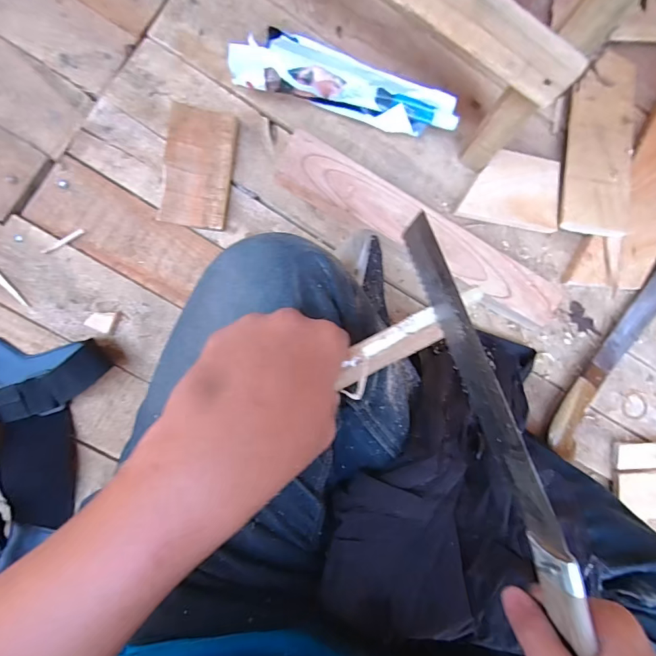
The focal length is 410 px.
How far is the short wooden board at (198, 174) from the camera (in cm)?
47.5
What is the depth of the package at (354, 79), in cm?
48.5
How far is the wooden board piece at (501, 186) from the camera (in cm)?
53.5
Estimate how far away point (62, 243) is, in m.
0.454
